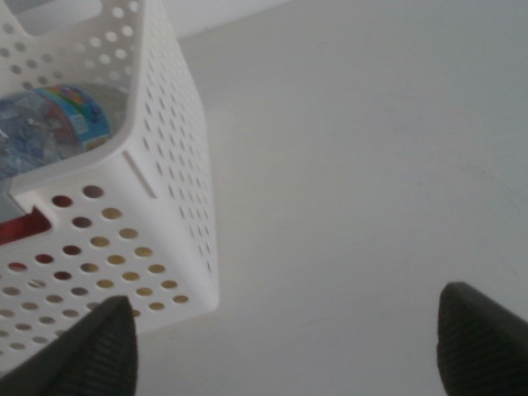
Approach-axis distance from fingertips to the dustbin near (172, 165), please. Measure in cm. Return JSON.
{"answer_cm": 16.5}
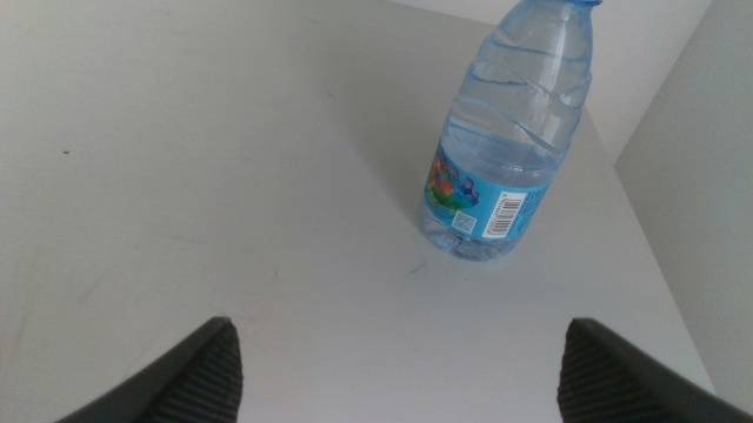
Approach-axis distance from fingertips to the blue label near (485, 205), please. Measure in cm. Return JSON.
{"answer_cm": 15.7}
